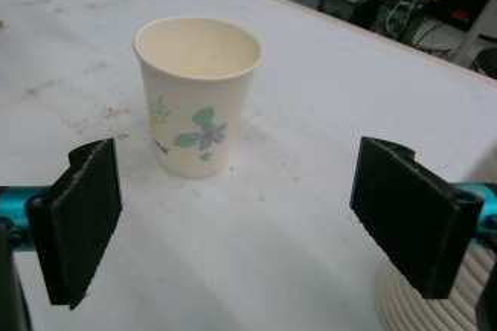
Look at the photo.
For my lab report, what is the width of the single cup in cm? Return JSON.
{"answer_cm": 5.8}

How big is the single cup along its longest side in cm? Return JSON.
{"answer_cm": 9.5}

